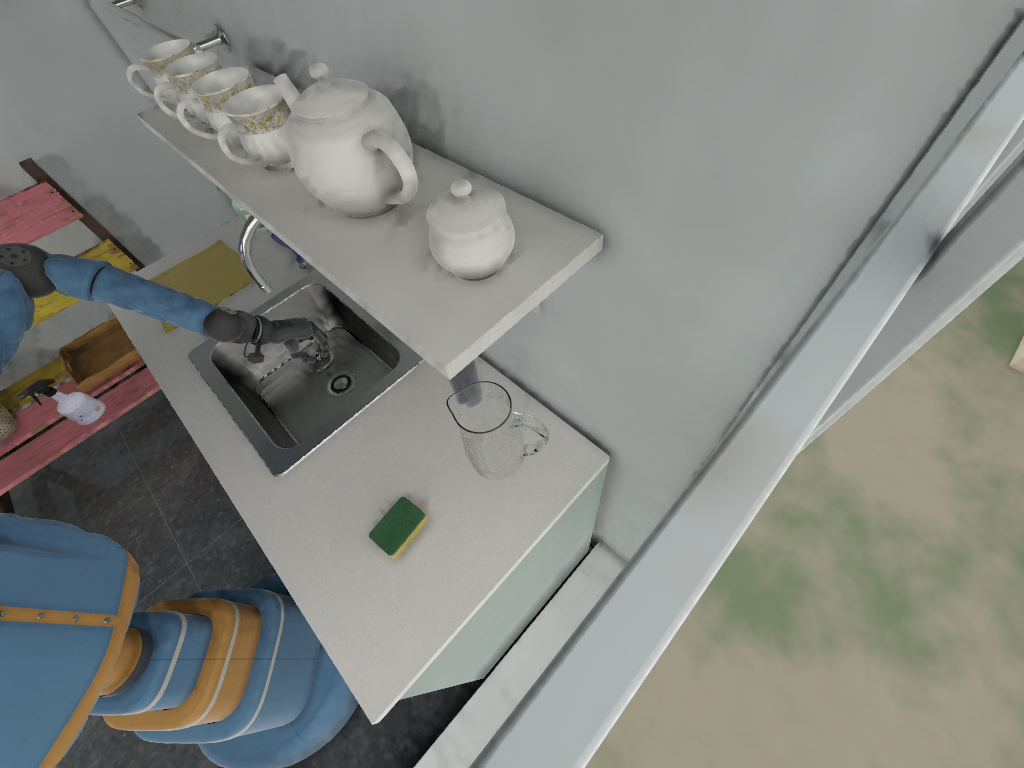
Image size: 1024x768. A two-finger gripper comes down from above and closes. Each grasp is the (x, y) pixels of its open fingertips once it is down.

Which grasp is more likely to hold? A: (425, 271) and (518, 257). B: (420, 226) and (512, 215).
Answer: B

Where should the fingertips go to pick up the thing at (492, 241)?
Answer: [[421, 226], [512, 207]]

